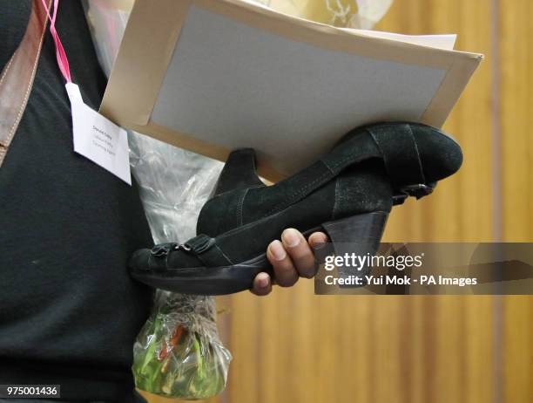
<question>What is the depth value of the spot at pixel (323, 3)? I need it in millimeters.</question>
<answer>About 1033 mm from the camera.</answer>
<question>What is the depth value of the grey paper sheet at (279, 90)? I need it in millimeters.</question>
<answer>About 927 mm from the camera.</answer>
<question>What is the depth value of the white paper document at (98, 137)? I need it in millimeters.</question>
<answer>About 972 mm from the camera.</answer>
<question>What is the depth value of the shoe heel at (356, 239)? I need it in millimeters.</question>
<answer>About 884 mm from the camera.</answer>
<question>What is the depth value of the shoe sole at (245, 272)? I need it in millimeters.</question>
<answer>About 913 mm from the camera.</answer>
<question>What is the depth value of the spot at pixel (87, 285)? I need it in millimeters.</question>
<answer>About 933 mm from the camera.</answer>
